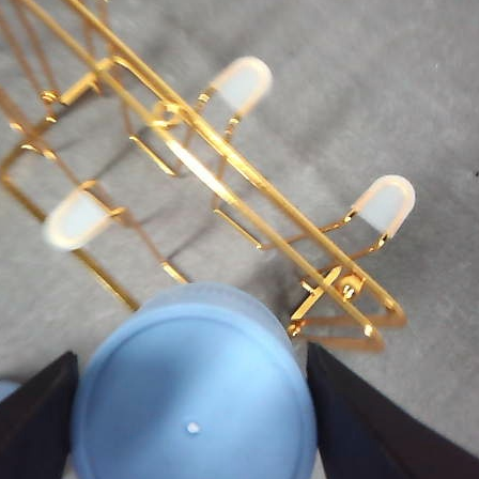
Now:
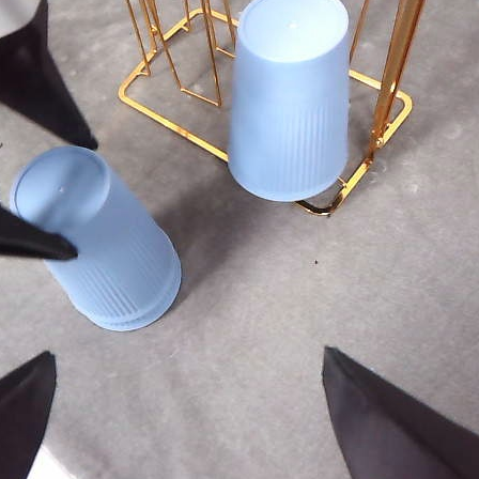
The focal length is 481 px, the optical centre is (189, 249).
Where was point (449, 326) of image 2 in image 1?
out of view
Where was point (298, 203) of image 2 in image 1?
hidden
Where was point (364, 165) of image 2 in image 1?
hidden
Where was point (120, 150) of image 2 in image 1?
out of view
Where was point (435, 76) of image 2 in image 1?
[373, 235]
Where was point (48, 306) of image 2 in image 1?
out of view
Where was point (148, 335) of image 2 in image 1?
out of view
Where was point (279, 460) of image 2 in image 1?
out of view
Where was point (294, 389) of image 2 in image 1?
out of view
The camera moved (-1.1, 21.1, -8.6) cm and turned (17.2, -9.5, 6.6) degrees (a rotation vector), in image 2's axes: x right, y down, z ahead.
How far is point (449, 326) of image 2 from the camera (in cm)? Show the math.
Match in image 1: out of view, so can't triangulate
Depth by eye ≈ 31.1 cm
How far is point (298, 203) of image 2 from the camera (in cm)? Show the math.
Match in image 1: hidden, so can't triangulate
Depth by eye ≈ 36.6 cm
